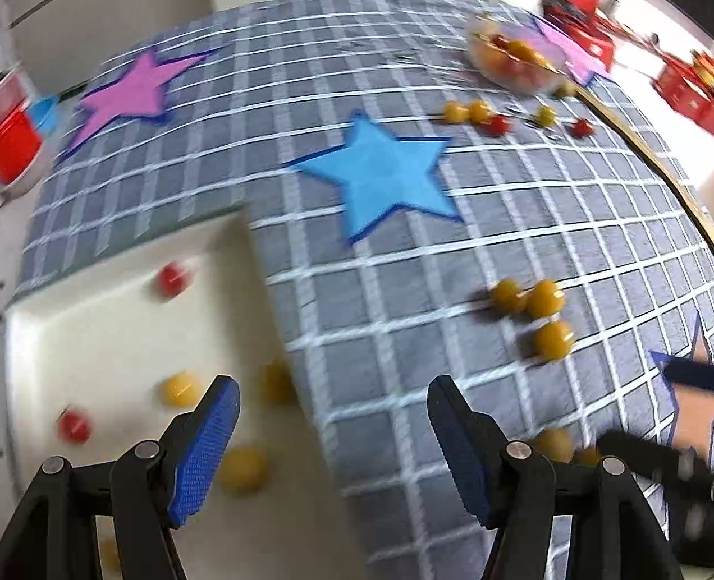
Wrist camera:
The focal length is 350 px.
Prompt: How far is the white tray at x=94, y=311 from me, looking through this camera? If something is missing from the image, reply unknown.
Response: 191 mm

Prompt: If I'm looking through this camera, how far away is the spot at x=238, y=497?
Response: 153 mm

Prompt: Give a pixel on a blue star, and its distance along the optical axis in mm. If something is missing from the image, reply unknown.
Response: x=379, y=176, 242 mm

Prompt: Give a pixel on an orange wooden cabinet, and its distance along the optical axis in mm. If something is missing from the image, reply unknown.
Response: unknown

